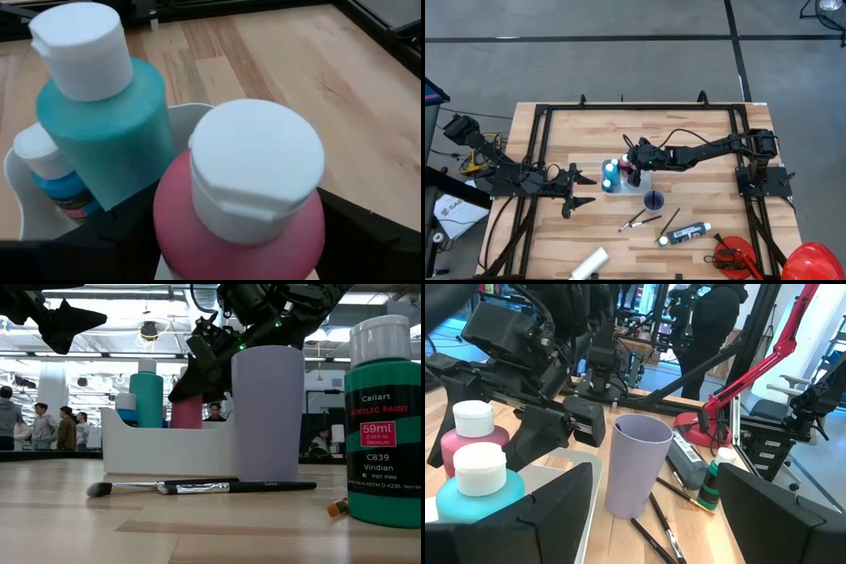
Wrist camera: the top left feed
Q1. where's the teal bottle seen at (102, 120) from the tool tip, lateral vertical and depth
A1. About 4.9 cm left, 3.1 cm up and 0.4 cm back.

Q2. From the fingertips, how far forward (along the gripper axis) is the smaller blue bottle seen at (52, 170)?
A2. Approx. 2.9 cm.

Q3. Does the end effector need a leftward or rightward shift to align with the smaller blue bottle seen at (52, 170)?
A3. Left.

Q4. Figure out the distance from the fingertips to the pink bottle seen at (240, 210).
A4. Around 5.2 cm, I'd say.

